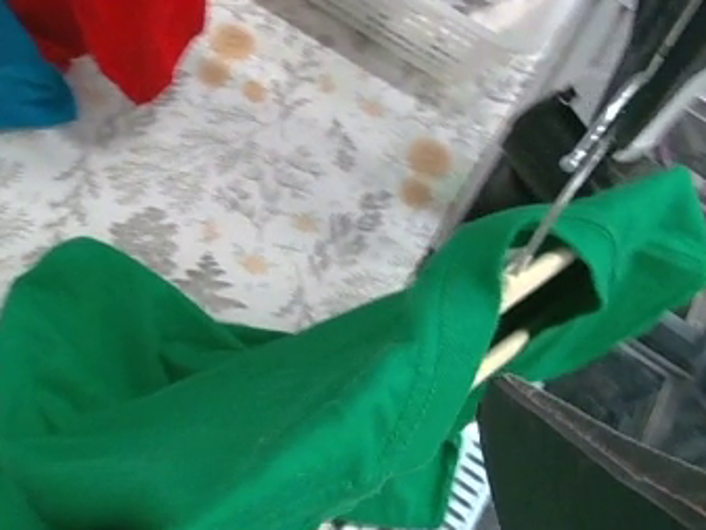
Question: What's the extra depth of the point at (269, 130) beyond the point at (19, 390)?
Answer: 17.1 centimeters

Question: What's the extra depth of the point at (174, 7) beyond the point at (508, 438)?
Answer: 40.1 centimeters

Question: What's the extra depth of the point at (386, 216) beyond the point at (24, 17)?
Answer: 9.3 centimeters

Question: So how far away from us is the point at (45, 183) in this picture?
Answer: 61.7 centimeters

